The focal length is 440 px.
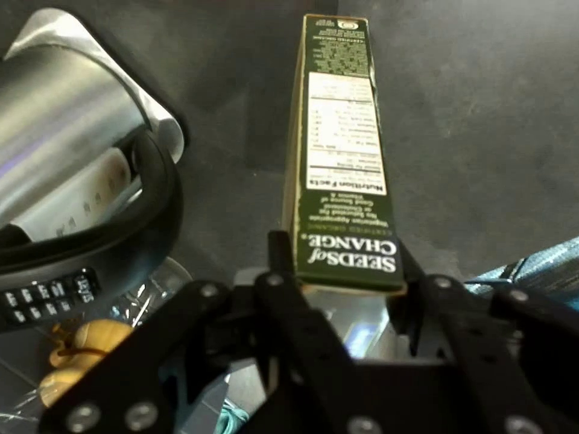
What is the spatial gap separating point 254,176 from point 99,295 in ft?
0.692

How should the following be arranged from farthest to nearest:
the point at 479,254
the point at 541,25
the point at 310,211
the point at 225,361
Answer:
the point at 479,254, the point at 541,25, the point at 310,211, the point at 225,361

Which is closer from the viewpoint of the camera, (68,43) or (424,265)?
(68,43)

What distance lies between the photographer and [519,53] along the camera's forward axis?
318 millimetres

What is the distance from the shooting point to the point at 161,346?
9.5 centimetres

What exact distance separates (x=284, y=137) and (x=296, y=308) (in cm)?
29.3

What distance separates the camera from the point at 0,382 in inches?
16.14

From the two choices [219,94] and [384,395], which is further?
[219,94]

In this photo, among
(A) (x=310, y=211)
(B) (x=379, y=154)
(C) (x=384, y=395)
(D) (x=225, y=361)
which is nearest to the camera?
(C) (x=384, y=395)

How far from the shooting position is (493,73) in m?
0.328

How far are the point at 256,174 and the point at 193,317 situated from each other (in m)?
0.315

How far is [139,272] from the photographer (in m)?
0.250

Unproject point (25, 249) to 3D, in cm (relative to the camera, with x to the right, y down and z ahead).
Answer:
(-14.0, 1.7, 22.5)

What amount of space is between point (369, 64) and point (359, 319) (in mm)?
132

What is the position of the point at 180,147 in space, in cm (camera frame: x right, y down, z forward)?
(-10.1, -6.4, 40.4)

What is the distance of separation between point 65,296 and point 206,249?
0.853ft

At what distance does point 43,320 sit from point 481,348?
0.216 m

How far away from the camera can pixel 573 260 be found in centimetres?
143.9

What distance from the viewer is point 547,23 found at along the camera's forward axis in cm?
30.5

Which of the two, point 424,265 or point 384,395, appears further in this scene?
point 424,265

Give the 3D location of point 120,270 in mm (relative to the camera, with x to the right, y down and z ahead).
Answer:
(-93, 30, 238)

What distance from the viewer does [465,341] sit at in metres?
0.097

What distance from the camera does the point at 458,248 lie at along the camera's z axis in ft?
1.365
